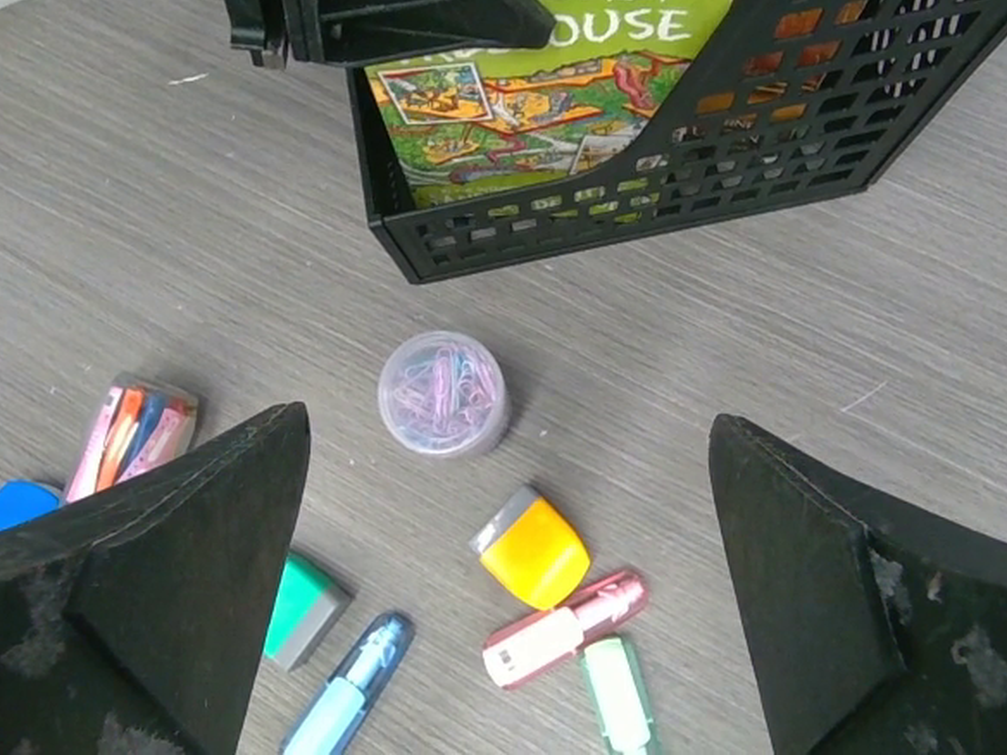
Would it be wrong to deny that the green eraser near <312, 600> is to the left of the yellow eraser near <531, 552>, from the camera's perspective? yes
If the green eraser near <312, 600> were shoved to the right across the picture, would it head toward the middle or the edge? the middle
